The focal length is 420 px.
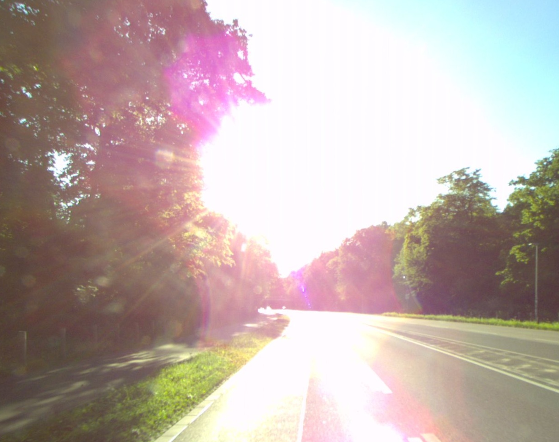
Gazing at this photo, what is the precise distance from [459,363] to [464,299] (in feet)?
119

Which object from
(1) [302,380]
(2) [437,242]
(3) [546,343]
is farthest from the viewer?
(2) [437,242]

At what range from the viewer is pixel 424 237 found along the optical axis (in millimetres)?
47873

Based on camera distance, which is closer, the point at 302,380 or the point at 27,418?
the point at 27,418

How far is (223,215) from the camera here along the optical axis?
78.3 ft

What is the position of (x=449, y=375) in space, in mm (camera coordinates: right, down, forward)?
(3745, 3344, 8391)

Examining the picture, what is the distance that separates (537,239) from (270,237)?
154 feet

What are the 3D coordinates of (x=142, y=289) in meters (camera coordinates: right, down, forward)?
(-8.05, 4.17, 25.28)

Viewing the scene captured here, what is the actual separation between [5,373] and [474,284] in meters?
41.1

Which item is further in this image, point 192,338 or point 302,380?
point 192,338

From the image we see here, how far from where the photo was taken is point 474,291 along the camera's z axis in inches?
1664

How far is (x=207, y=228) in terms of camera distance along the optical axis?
25318mm

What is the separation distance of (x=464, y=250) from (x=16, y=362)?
47739 millimetres

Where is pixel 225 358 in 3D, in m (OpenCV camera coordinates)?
(-1.66, 4.33, 12.76)

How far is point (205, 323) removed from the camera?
102ft

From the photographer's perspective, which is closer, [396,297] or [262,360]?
[262,360]

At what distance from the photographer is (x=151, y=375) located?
10.0 meters

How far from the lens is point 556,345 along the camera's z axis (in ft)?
42.7

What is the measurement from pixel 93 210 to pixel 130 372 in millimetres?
12288

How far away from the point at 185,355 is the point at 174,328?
11298 mm

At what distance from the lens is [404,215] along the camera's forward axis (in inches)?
2842

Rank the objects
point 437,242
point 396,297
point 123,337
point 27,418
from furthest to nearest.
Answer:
point 396,297 → point 437,242 → point 123,337 → point 27,418

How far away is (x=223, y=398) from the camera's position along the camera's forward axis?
7.55 metres
